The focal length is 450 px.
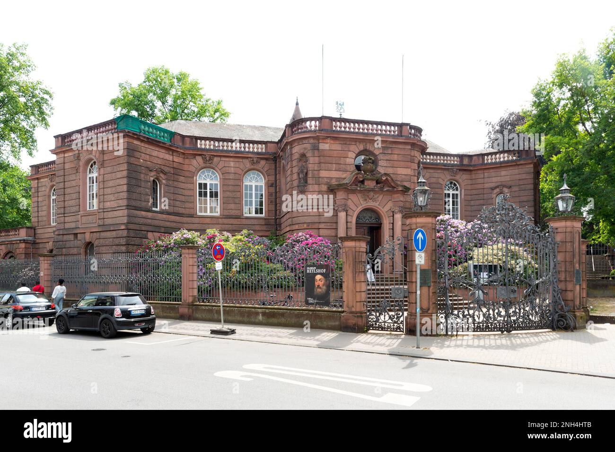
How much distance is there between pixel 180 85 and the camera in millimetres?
43656

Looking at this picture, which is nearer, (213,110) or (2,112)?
(2,112)

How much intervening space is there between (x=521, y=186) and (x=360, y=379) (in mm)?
26289

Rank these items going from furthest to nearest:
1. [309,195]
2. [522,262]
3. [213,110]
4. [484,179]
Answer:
1. [213,110]
2. [484,179]
3. [309,195]
4. [522,262]

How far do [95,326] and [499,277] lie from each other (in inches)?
486

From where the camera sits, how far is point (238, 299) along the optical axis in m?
16.7

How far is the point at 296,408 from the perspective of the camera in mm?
6066

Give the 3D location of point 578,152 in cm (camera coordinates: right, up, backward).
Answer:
(1491, 402, -2483)

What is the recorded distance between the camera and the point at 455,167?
3094 centimetres

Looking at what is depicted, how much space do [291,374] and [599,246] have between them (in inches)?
1421

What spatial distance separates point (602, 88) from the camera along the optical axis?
25.1m

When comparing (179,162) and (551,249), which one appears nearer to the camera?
(551,249)

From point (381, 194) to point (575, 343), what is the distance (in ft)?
45.6

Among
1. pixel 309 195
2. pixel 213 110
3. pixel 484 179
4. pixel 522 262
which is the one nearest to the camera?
pixel 522 262

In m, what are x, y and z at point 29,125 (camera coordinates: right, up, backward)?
(-22.21, 8.07, -36.09)

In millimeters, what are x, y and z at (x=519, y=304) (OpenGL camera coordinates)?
(6454, -2382, -13742)

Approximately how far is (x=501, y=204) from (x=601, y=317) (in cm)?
613

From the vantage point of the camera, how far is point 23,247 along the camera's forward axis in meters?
34.2

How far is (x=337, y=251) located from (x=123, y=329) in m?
6.91

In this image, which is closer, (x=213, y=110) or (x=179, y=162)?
(x=179, y=162)

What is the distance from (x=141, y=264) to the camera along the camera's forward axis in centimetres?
1903

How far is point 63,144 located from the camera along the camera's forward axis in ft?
88.1

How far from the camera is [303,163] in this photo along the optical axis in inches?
987
